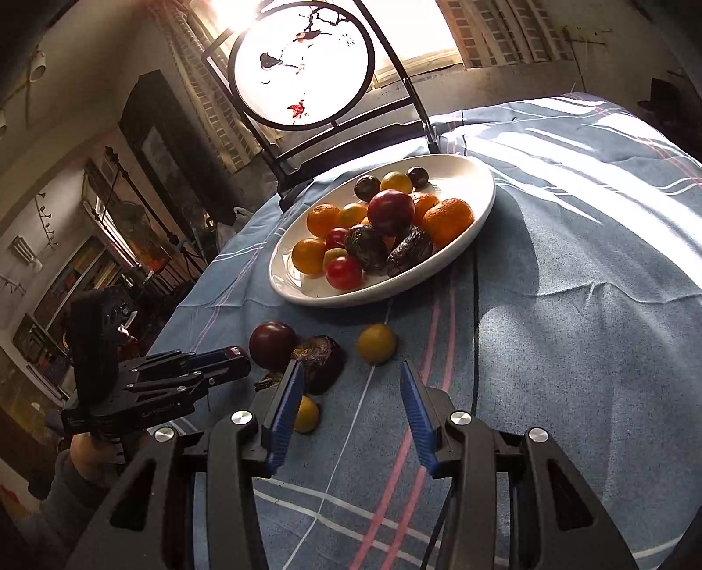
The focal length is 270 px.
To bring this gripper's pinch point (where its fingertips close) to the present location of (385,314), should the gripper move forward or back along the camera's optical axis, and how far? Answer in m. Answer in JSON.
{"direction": "forward", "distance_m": 0.078}

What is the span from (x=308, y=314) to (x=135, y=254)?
3.522m

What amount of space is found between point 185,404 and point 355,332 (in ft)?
0.451

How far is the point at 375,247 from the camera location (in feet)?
0.700

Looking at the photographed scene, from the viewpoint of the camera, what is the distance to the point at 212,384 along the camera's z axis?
18.5cm

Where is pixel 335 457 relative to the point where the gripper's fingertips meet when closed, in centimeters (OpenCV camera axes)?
(-1.1, 5.7, 1.0)

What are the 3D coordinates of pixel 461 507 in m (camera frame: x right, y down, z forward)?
(0.025, 0.047, 0.044)

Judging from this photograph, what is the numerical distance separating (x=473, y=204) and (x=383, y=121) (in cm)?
107.4

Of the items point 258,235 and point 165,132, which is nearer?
point 258,235

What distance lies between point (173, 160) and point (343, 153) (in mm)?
1460

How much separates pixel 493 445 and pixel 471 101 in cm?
120.9

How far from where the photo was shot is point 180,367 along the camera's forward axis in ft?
0.699

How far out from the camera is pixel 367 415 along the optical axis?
152 millimetres

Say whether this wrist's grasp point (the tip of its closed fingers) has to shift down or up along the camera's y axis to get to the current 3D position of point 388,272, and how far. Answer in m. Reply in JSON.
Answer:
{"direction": "up", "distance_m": 0.056}

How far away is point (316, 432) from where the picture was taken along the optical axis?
0.522 feet

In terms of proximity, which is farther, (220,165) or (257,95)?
(220,165)

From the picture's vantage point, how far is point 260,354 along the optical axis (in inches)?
7.89

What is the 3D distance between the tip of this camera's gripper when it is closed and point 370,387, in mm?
44

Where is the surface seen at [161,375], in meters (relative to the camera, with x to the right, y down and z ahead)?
(-0.180, 0.072, 0.201)

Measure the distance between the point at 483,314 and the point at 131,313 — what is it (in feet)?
13.925

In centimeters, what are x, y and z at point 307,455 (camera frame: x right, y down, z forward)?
(-2.8, 9.9, 14.9)

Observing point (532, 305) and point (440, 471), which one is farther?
point (532, 305)

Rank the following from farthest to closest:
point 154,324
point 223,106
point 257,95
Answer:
1. point 154,324
2. point 223,106
3. point 257,95

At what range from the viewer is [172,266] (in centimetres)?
254.1

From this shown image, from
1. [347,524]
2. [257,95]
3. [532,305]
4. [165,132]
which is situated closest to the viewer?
[347,524]

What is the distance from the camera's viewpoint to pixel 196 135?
1269 mm

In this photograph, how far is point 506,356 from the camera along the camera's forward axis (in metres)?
0.127
